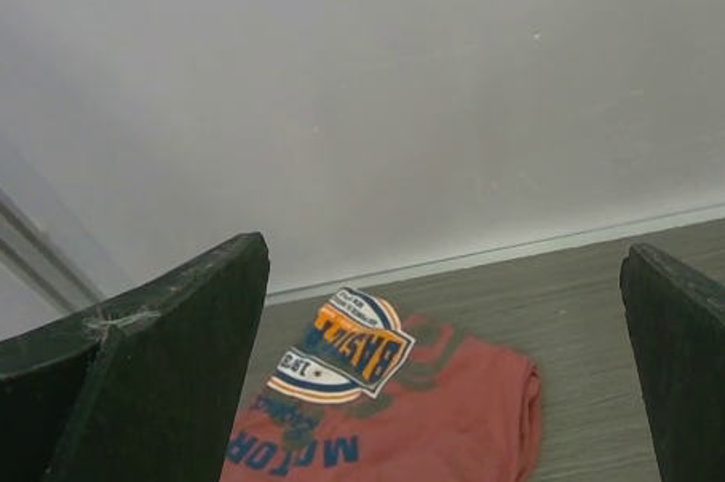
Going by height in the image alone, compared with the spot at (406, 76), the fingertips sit lower.
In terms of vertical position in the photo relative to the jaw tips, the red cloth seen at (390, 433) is further down.
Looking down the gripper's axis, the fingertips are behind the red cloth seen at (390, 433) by 81 mm.
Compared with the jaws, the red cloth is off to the left.
